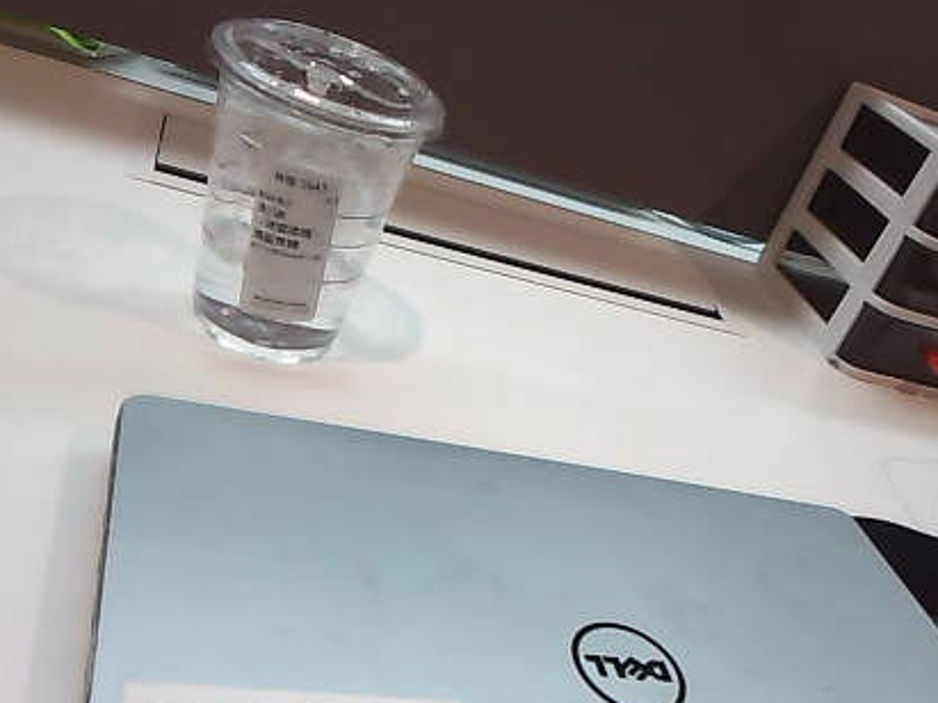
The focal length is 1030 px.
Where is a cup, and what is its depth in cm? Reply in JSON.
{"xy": [320, 128], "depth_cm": 38.7}
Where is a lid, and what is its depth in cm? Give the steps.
Location: (316, 71)
Edge pixels: (216, 29), (441, 125)
Size in pixels = sqrt((441 - 216)^2 + (125 - 29)^2) = 245 px
Physical size ≈ 9.2 cm
Depth = focal length * physical size / size in pixels = 1030 * 9.2 / 245 = 38.7 cm
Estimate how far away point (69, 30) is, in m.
0.634
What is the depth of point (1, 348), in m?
0.384
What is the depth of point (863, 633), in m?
0.401
